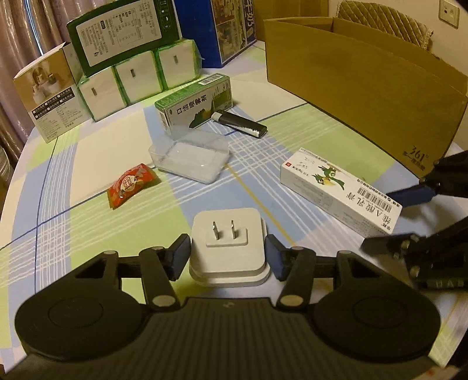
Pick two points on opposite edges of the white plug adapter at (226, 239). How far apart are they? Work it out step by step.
Physical size ~ 5.9 cm
Opposite edges: (225, 209), (230, 286)
Size in pixels = sqrt((230 - 225)**2 + (286 - 209)**2) = 77 px
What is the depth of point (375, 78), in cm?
19.7
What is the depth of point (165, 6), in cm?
30.0
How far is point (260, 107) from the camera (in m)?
0.34
